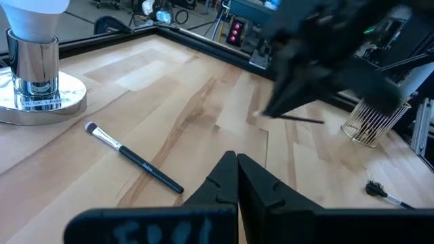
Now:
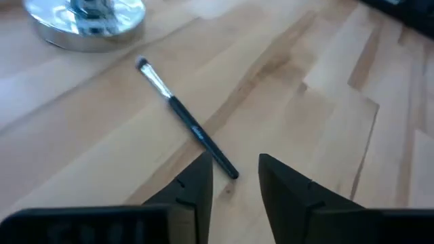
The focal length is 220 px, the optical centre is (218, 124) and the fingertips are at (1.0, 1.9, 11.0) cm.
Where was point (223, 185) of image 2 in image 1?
[174, 199]
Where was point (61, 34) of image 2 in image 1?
[13, 113]
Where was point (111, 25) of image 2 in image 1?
[58, 102]
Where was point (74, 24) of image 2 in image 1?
[21, 104]
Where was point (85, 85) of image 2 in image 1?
[41, 151]
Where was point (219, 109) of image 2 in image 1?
[160, 150]
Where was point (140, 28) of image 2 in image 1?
[83, 102]
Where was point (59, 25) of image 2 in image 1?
[8, 106]
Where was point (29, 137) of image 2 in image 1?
out of view
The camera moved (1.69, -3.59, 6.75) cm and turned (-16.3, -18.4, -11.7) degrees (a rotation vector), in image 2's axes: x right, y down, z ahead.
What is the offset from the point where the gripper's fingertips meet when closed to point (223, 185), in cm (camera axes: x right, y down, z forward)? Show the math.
Match in image 1: (174, 199)
Lens distortion: small
Corrected for the turn = (174, 199) rotated by (16.3, 18.4, 11.7) degrees = (239, 130)
Shift in y = 130 - 185 = -55 px
Pixels from centre = 130 - 124 = 6 px
Depth = (focal length * move down - pixels from centre * move ahead) / shift = (220 * (-3.59) - 6 * 6.75) / (-55) = (-789.8 - 40.5) / (-55) = -830.3 / (-55) = 15.1 cm
Right of the camera = (x - centre x) * depth / focal length = (223 - 218) * 15.1 / 220 = 0.3 cm
Down from the camera = (y - centre y) * depth / focal length = (185 - 124) * 15.1 / 220 = 4.2 cm
Offset = (right, down, depth) - fingertips = (0.3, 4.2, 15.1) - (1.0, 1.9, 11.0) = (-0.7, 2.3, 4.1) cm
Between the fingers? no
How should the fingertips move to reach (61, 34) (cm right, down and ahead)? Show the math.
Match in image 1: (13, 113)
Lens distortion: small
Corrected for the turn = (13, 113) rotated by (16.3, 18.4, 11.7) degrees = (119, 26)
Shift in x = 119 - 61 = 58 px
Pixels from centre = 119 - 218 = -99 px
Depth = (focal length * move right - pixels from centre * move ahead) / shift = (220 * 1.69 - (-99) * 6.75) / 58 = (371.8 - (-668.25)) / 58 = 1040.05 / 58 = 17.9 cm
Right of the camera ≈ -13.0 cm
Down from the camera ≈ -7.4 cm
Offset = (right, down, depth) - fingertips = (-13.0, -7.4, 17.9) - (1.0, 1.9, 11.0) = (-14.0, -9.3, 6.9) cm
Between the fingers? no
